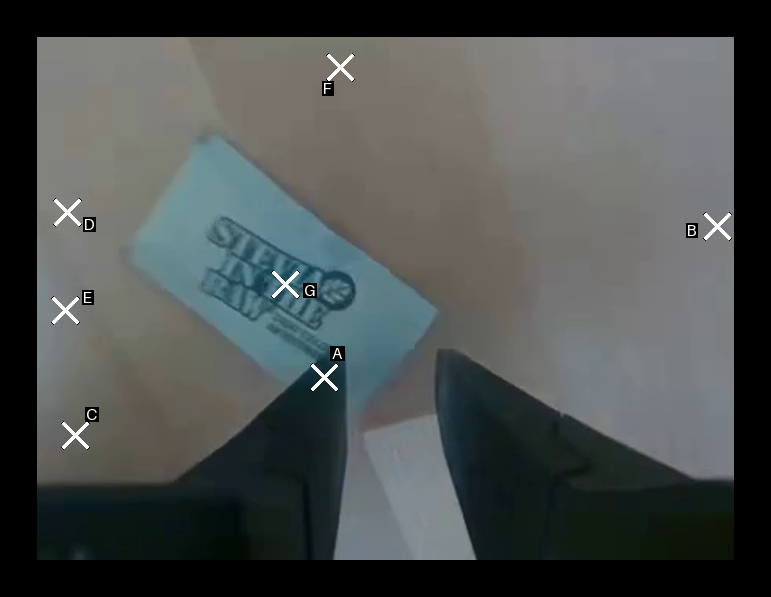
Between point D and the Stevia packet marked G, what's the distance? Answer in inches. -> 2.0 inches
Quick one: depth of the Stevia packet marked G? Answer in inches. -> 4.3 inches
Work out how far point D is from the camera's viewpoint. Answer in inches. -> 4.1 inches
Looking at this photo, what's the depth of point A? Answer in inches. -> 3.4 inches
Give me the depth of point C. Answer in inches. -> 5.0 inches
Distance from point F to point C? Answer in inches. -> 4.4 inches
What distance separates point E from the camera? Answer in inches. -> 4.4 inches
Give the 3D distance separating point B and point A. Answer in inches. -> 3.2 inches
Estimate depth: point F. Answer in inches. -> 3.7 inches
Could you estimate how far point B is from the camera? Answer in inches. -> 4.2 inches
